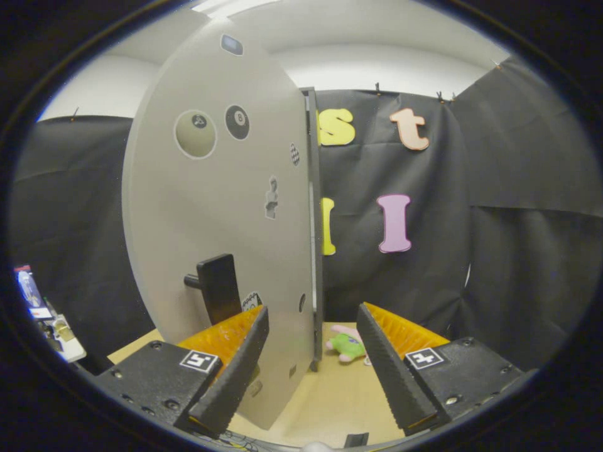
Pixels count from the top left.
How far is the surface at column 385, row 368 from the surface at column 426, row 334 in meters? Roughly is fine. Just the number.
0.03
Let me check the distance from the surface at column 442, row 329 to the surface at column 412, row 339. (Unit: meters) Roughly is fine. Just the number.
1.14
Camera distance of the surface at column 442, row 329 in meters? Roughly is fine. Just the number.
0.78
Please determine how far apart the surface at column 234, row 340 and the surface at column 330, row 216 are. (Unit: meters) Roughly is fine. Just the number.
0.80
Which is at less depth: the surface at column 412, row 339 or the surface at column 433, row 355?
surface at column 433, row 355
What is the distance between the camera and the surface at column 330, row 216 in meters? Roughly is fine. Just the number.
0.87
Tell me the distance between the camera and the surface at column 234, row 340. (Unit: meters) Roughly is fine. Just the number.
0.09
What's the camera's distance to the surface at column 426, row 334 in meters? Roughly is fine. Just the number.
0.08
